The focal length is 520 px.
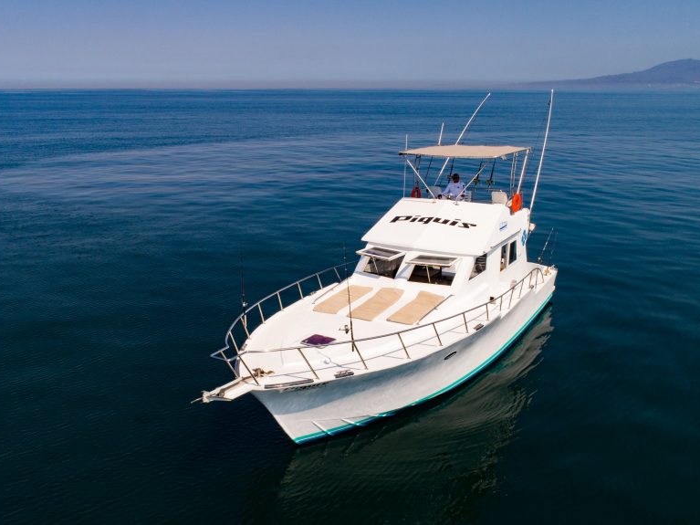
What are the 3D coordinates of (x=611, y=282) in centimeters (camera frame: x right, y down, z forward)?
(1175, 90, 2456)

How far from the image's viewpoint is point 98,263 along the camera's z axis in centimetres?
2515

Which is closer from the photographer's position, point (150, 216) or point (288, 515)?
point (288, 515)

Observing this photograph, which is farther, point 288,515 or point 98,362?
point 98,362

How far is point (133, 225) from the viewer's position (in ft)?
102

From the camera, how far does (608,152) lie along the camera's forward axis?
2345 inches

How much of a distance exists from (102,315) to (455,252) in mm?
13695

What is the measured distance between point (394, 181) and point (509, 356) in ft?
95.6

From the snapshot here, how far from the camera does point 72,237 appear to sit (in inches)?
1130

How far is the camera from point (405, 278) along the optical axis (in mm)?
17489

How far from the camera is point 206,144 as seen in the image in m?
67.9

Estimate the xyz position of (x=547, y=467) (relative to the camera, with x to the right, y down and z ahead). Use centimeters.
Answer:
(485, 508, 1335)

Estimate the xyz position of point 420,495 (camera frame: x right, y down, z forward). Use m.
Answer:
(1.62, 5.45, 12.40)

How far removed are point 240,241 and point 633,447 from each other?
21.1 m

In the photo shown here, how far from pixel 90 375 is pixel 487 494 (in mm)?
12188

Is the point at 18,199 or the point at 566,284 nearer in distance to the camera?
the point at 566,284

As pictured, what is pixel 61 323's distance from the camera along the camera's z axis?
756 inches

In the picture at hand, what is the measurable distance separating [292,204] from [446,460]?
26.2 meters

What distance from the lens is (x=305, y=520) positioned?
11.6 metres

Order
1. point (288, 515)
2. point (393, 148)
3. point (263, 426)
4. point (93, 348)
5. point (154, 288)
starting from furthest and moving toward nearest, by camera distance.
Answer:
point (393, 148), point (154, 288), point (93, 348), point (263, 426), point (288, 515)

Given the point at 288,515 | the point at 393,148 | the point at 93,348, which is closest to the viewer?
the point at 288,515

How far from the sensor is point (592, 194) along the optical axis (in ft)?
133

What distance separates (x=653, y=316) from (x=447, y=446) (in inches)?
475
